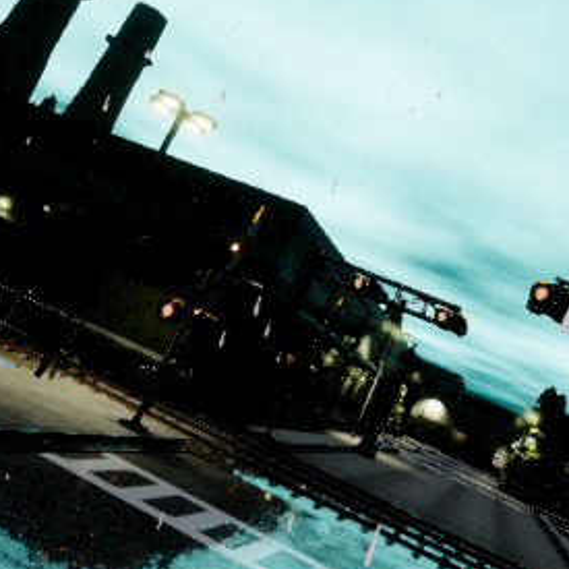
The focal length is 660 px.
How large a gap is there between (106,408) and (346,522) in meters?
8.25

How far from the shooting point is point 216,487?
19.0m

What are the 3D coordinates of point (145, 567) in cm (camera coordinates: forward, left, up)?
(1130, 203, -444)

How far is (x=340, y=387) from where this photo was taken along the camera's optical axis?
55.2 meters

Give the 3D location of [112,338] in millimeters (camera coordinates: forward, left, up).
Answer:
(29585, 6824, -2180)

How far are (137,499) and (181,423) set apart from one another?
10705 mm

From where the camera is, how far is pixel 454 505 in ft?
134

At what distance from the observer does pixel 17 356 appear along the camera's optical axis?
83.1ft

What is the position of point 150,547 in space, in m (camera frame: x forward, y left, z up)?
(12.30, 2.15, -4.49)

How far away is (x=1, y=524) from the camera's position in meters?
10.8

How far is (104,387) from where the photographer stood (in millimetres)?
26277

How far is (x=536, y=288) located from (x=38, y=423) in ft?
44.1

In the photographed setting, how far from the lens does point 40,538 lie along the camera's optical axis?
10821 mm

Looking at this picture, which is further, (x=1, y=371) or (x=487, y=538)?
(x=487, y=538)

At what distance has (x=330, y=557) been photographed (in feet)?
54.1

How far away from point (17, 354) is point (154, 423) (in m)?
6.06

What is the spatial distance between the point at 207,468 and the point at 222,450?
177 cm

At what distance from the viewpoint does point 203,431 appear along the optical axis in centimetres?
2527

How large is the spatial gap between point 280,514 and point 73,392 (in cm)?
801
